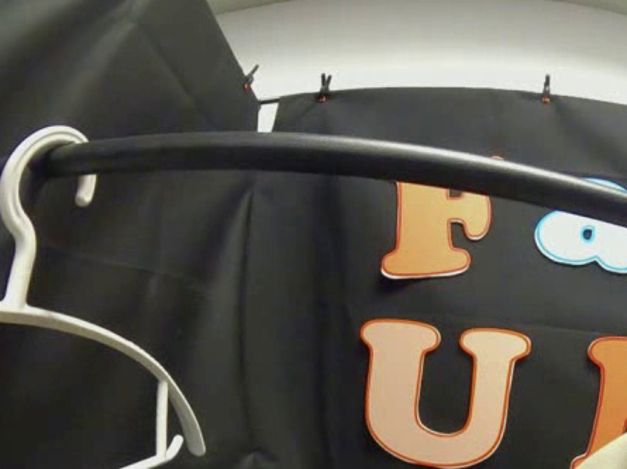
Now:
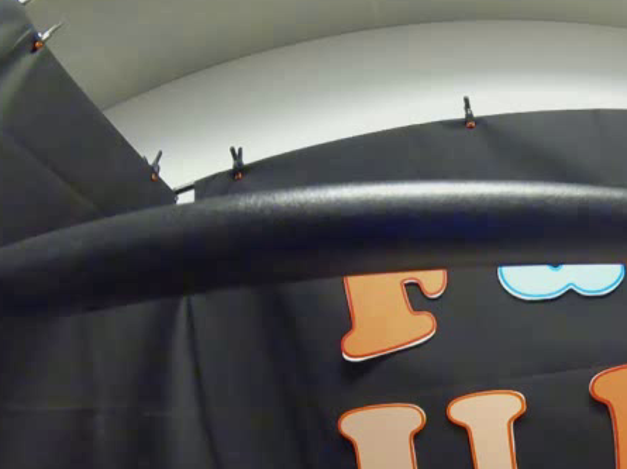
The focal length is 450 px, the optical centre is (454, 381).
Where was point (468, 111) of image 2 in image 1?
[546, 88]
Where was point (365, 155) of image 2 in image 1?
[443, 106]
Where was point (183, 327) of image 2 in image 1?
[242, 218]
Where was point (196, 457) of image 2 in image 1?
[224, 338]
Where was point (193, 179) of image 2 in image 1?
[280, 94]
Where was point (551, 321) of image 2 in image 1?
[571, 284]
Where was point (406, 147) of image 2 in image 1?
[482, 106]
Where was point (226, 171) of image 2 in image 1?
[312, 93]
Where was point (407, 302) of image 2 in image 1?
[450, 238]
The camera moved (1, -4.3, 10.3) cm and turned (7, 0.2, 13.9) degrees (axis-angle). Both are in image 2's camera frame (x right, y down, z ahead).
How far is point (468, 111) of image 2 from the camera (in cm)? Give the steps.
Same point in image 1: (546, 88)
Lens distortion: too large to triangulate
Estimated depth ≈ 92.4 cm
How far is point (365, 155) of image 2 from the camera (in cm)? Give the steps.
Same point in image 1: (443, 106)
Lens distortion: too large to triangulate
Estimated depth ≈ 92.4 cm
